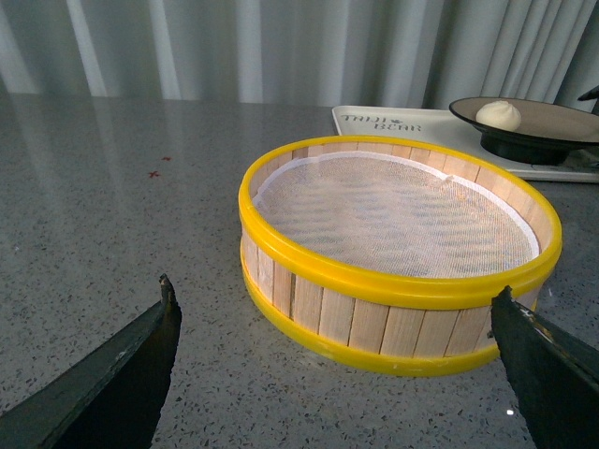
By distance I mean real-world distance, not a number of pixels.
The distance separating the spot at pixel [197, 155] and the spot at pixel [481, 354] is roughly 39 cm.
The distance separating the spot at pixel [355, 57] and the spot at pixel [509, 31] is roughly 26 cm.
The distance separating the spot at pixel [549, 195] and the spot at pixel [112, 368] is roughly 49 cm.
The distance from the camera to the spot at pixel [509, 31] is 63 cm.
